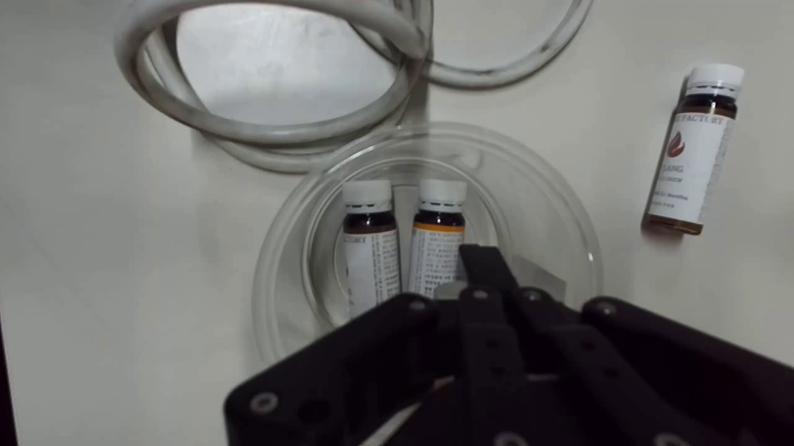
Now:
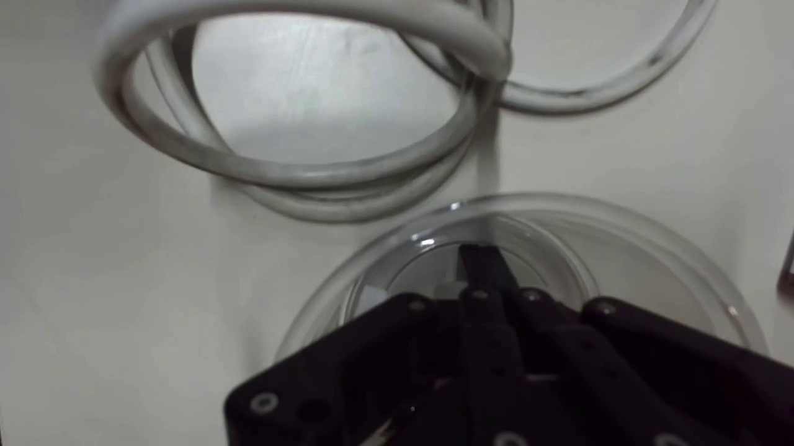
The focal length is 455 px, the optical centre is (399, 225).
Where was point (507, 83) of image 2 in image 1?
[433, 62]
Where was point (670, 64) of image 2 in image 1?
[558, 51]
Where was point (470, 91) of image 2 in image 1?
[402, 69]
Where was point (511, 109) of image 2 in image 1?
[436, 84]
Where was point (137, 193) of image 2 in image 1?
[129, 147]
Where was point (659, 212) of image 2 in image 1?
[551, 167]
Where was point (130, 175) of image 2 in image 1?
[124, 132]
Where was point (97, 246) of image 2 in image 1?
[94, 192]
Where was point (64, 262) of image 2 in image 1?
[65, 206]
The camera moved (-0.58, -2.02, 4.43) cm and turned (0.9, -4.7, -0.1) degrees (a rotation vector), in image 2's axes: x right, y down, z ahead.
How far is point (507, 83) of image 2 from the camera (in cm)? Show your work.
In image 1: (433, 62)
Lens distortion: small
Corrected for the turn = (433, 62) rotated by (-0.9, 4.7, 0.1) degrees = (471, 69)
Parallax in x = 471 − 507 = -36 px
Pixels from centre = 471 − 399 = 72 px
Depth = (focal length × move right − pixels from centre × move ahead) ÷ parallax = (455 × (-0.58) − 72 × 4.43) ÷ (-36) = (-263.9 − 318.96) ÷ (-36) = -582.86 ÷ (-36) = 16.2 cm
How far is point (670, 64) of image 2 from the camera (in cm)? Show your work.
In image 1: (558, 51)
Lens distortion: small
Corrected for the turn = (558, 51) rotated by (-0.9, 4.7, 0.1) degrees = (600, 54)
Parallax in x = 600 − 670 = -70 px
Pixels from centre = 600 − 399 = 201 px
Depth = (focal length × move right − pixels from centre × move ahead) ÷ parallax = (455 × (-0.58) − 201 × 4.43) ÷ (-70) = (-263.9 − 890.43) ÷ (-70) = -1154.33 ÷ (-70) = 16.5 cm
